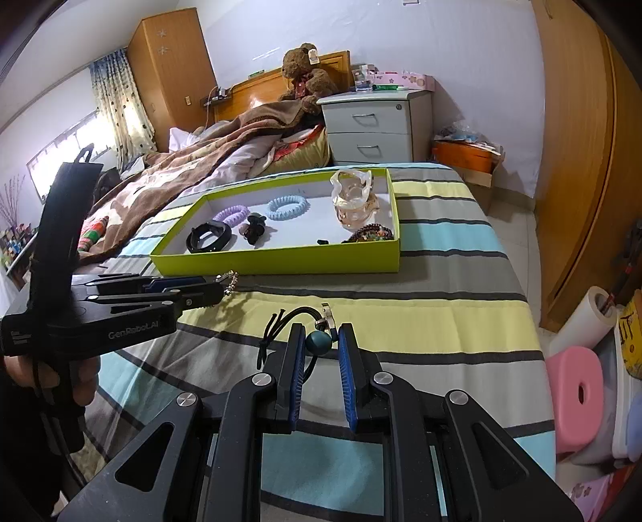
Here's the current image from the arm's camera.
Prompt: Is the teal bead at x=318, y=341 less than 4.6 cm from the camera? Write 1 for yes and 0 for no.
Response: 0

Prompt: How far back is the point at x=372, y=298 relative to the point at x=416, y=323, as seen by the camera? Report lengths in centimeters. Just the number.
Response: 2.5

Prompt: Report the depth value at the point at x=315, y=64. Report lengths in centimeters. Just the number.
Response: 93.5

